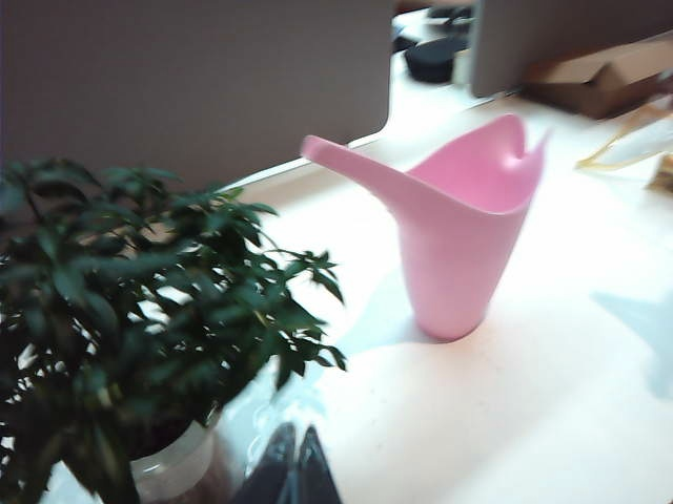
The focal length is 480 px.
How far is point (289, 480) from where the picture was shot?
92 millimetres

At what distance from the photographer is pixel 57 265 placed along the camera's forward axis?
0.600ft

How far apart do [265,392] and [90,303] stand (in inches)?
14.10

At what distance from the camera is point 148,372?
193 millimetres

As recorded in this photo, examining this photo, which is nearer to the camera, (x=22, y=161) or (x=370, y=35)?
(x=22, y=161)

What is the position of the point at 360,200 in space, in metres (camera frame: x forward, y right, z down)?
(0.796, 0.025, -0.089)

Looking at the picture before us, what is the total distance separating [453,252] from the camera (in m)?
0.437

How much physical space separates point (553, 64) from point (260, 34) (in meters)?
0.674

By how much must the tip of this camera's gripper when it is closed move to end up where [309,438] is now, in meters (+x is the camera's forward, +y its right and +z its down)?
(0.358, -0.025, 0.137)

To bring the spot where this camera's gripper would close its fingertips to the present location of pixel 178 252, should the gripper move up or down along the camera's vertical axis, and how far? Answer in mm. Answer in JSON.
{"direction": "up", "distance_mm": 38}

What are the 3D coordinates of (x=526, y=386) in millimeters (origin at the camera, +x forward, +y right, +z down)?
(501, 189, 140)

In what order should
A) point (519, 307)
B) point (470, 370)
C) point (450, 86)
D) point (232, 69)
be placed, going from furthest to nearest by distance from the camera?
point (450, 86) > point (232, 69) > point (519, 307) > point (470, 370)

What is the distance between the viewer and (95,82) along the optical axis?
63.3cm

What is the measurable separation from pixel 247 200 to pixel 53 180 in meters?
0.603

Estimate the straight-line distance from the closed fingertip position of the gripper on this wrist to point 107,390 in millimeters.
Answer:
106

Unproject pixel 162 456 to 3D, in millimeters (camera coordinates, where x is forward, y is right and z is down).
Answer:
(312, -119, 132)

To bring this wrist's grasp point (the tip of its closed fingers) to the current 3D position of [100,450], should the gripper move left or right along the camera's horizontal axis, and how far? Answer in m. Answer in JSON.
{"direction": "left", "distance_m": 0.073}

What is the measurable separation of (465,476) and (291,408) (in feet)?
0.589

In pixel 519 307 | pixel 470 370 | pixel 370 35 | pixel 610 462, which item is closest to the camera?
pixel 610 462

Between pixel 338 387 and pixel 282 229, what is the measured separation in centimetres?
30.8

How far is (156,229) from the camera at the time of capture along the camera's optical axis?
260 mm

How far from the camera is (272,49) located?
2.412 feet

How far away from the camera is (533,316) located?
0.577 metres

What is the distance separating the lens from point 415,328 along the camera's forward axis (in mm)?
571

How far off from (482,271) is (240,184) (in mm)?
509

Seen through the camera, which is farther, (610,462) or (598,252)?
(598,252)

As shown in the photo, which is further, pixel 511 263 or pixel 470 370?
pixel 511 263
